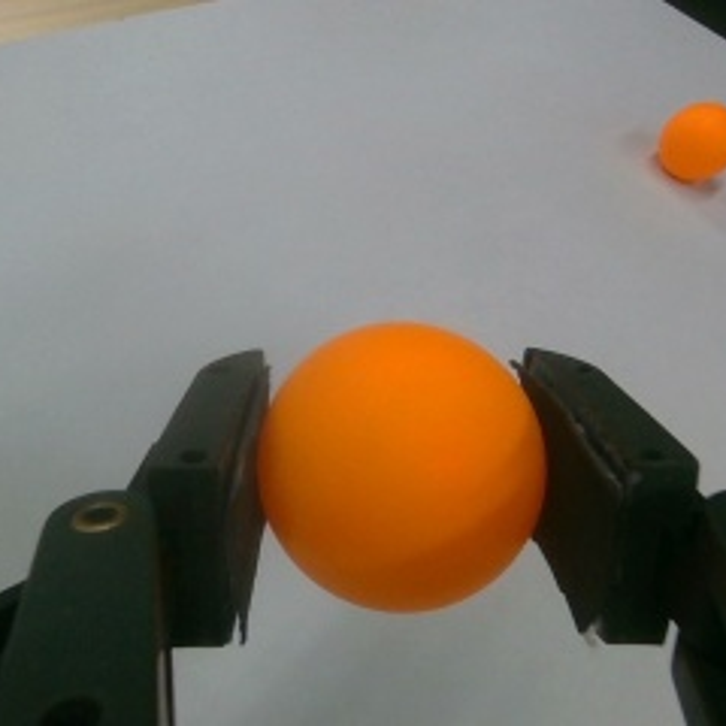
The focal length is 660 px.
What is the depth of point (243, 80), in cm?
33.2
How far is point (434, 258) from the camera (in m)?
0.286
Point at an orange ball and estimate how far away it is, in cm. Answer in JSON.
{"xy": [403, 473], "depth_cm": 6.7}
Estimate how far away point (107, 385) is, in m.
0.218
